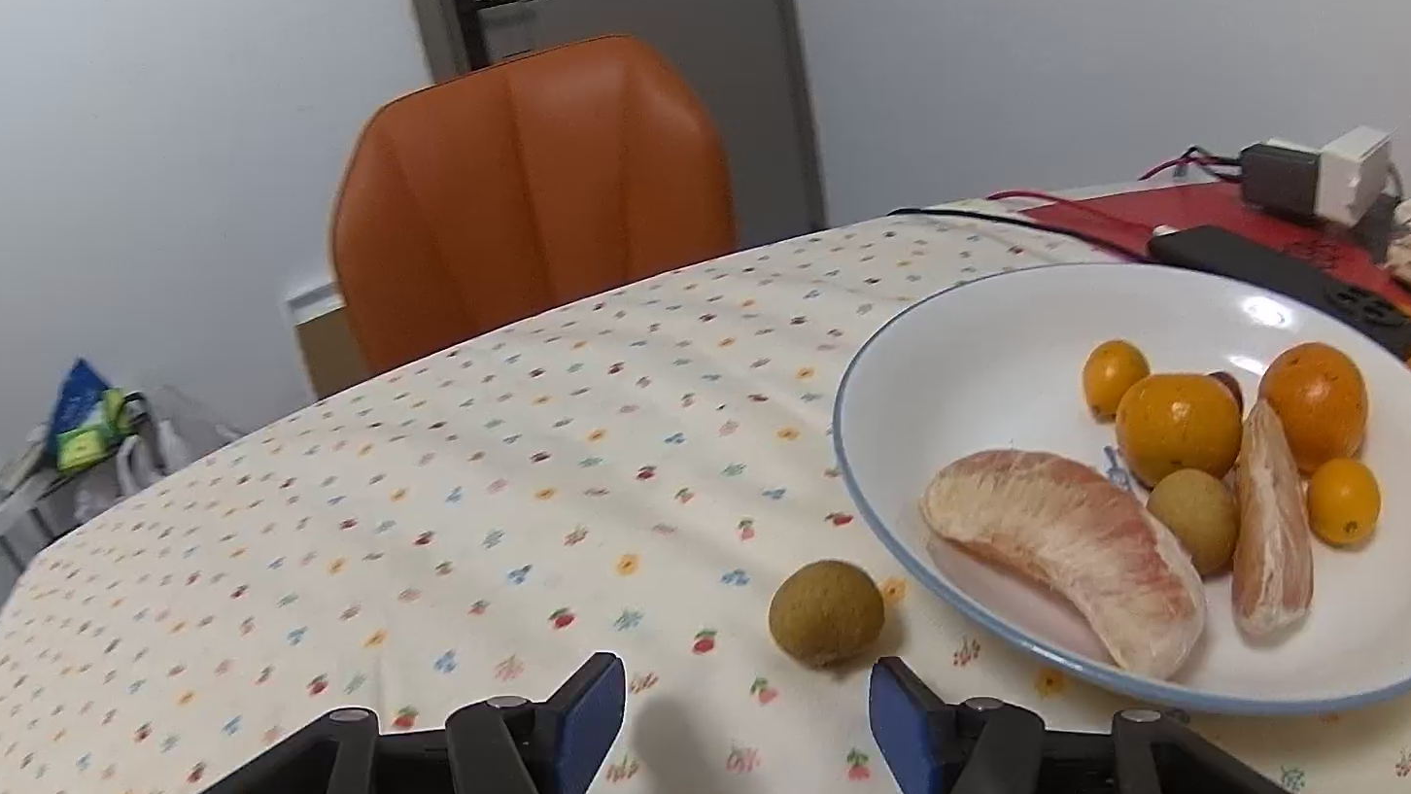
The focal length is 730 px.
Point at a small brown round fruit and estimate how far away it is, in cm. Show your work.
Location: (825, 614)
Edge pixels: (768, 614), (885, 614)
Span in pixels = 885 − 768 = 117 px
Actual span ≈ 2.9 cm
Distance from the camera = focal length × actual span / span in pixels = 730 × 2.9 / 117 = 18.1 cm
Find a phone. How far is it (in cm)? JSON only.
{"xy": [1280, 274], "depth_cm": 30.1}
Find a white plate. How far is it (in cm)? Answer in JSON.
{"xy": [920, 362], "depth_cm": 23.2}
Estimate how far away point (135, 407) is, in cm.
133.5
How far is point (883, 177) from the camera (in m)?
1.505
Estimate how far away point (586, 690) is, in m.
0.116
